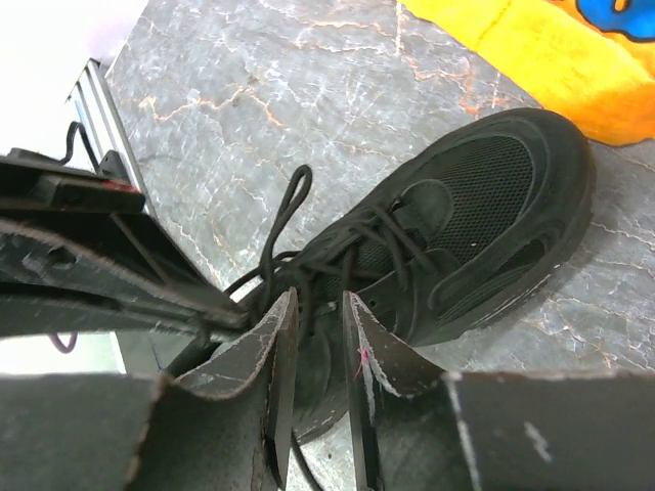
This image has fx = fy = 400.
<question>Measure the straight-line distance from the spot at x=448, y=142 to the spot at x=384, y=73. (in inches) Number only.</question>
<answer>4.9</answer>
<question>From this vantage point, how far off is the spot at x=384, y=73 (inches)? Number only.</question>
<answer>11.9</answer>
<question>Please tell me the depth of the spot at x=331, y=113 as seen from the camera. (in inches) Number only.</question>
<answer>12.9</answer>
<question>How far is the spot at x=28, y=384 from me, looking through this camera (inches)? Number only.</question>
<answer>1.3</answer>
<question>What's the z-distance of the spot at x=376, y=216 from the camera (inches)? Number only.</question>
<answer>7.9</answer>
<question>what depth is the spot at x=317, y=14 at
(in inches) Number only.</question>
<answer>13.9</answer>
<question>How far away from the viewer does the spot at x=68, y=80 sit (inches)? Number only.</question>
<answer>24.9</answer>
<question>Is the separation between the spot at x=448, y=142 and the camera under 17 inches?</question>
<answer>Yes.</answer>
